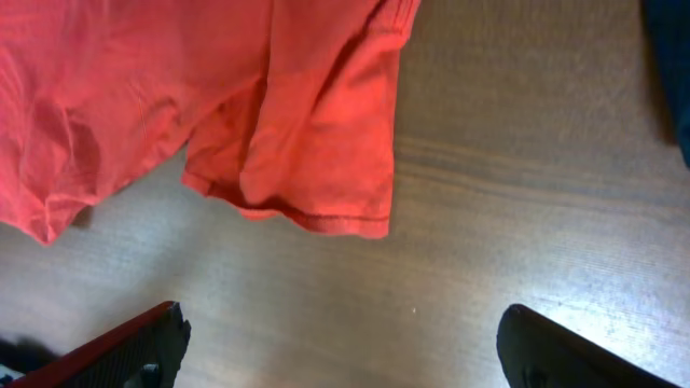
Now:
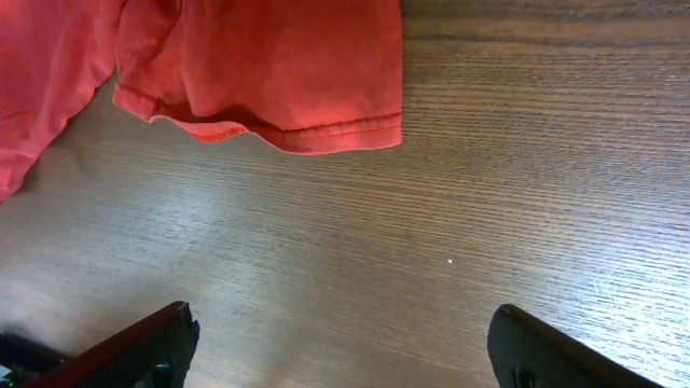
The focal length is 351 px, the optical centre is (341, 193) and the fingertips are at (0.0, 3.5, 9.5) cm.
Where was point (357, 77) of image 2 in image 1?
[363, 191]
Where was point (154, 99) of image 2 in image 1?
[210, 181]
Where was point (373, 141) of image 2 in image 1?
[369, 232]
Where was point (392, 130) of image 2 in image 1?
[383, 227]
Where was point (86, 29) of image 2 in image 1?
[161, 125]
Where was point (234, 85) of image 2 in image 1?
[277, 185]
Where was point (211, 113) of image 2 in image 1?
[260, 203]
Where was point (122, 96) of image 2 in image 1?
[188, 179]
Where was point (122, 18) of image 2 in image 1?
[198, 128]
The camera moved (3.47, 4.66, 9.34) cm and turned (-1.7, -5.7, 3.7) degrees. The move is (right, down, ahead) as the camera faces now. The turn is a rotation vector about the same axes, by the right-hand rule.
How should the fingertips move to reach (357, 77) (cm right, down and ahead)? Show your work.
Same point in image 1: (363, 191)
Lens distortion: small
Corrected for the turn = (363, 191) rotated by (1.7, 5.7, -3.7) degrees = (398, 178)
Parallax in y = 178 - 77 = 101 px
Pixels from centre = 178 - 193 = -15 px
Depth = (focal length * move down - pixels from centre * move ahead) / parallax = (351 * 4.66 - (-15) * 9.34) / 101 = (1635.66 - (-140.1)) / 101 = 1775.76 / 101 = 17.6 cm
Right of the camera = (x - centre x) * depth / focal length = (357 - 341) * 17.6 / 351 = 0.8 cm
Down from the camera = (y - centre y) * depth / focal length = (77 - 193) * 17.6 / 351 = -5.8 cm
Offset = (right, down, depth) - fingertips = (0.8, -5.8, 17.6) - (0.0, 3.5, 9.5) = (0.8, -9.3, 8.1) cm
Would the fingertips close on that exact spot? no
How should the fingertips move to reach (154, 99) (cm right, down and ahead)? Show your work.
Same point in image 1: (210, 181)
Lens distortion: small
Corrected for the turn = (210, 181) rotated by (1.7, 5.7, -3.7) degrees = (248, 178)
Parallax in x = 248 - 154 = 94 px
Pixels from centre = 248 - 341 = -93 px
Depth = (focal length * move right - pixels from centre * move ahead) / parallax = (351 * 3.47 - (-93) * 9.34) / 94 = (1217.97 - (-868.62)) / 94 = 2086.59 / 94 = 22.2 cm
Right of the camera ≈ -12.0 cm
Down from the camera ≈ -6.0 cm
Offset = (right, down, depth) - fingertips = (-12.0, -6.0, 22.2) - (0.0, 3.5, 9.5) = (-12.0, -9.5, 12.7) cm
Would the fingertips close on that exact spot? no
